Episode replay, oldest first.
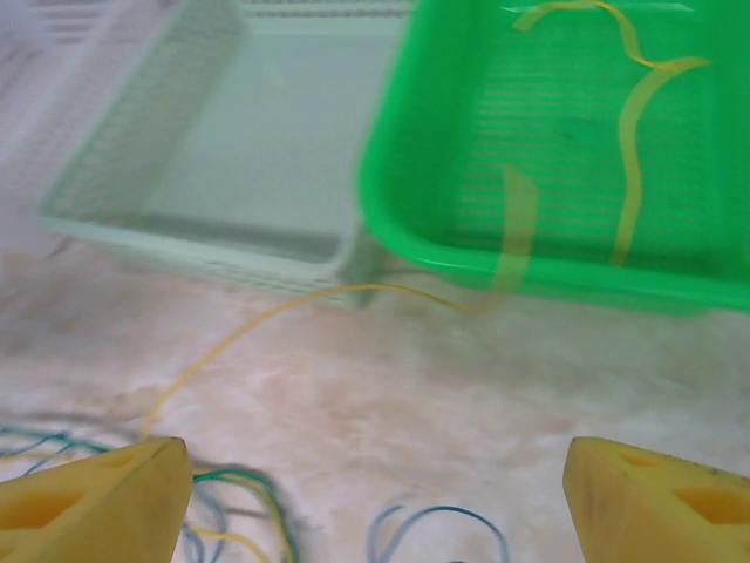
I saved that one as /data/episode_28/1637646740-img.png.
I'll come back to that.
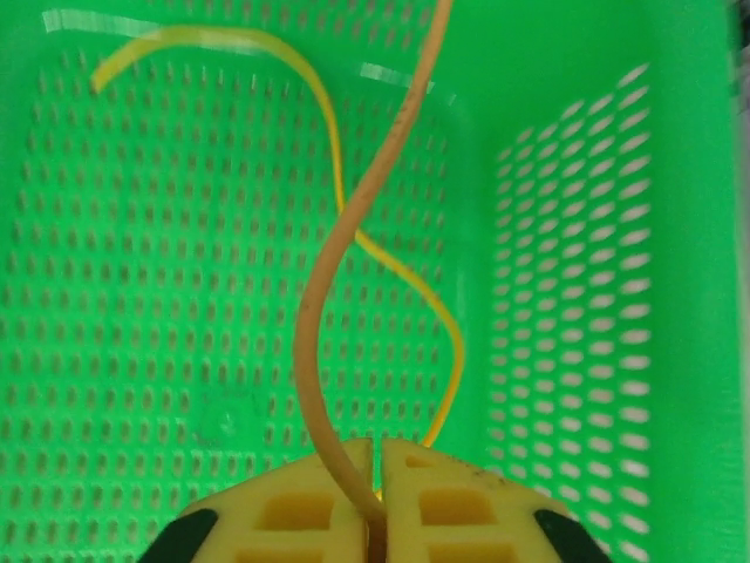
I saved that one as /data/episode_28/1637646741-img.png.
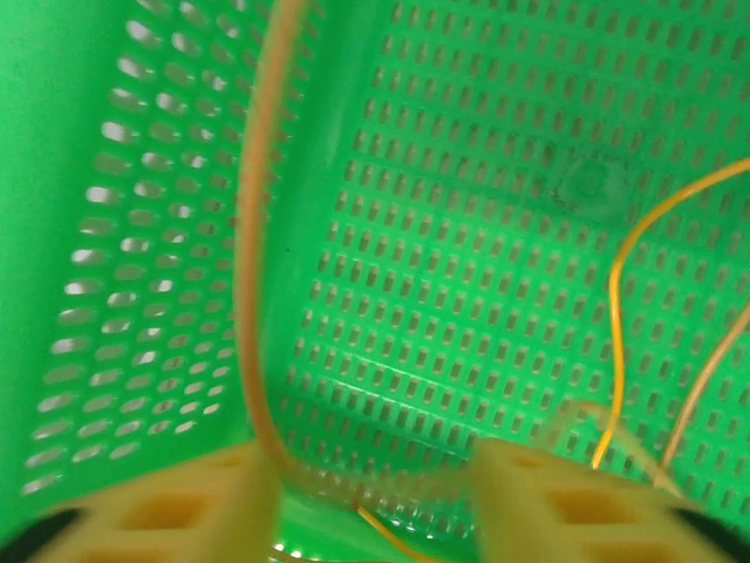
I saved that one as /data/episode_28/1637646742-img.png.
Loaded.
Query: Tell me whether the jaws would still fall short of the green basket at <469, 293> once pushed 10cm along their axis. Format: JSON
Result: {"value": false}
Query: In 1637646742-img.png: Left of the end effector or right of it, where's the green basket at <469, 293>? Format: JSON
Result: {"value": "right"}
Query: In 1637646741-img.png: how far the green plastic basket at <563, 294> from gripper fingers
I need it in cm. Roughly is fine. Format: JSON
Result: {"value_cm": 9}
